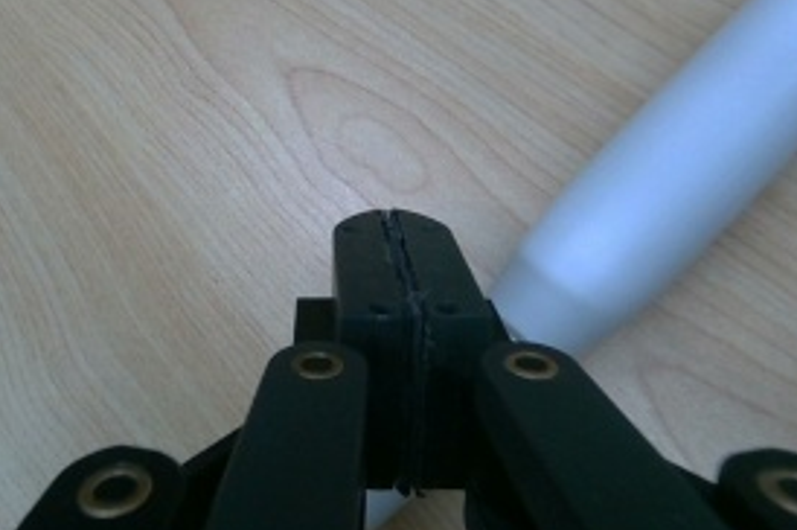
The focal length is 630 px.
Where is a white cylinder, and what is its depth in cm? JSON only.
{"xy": [725, 123], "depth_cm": 11.4}
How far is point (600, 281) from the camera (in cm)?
11.1
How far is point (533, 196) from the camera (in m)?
0.129
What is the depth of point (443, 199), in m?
0.132
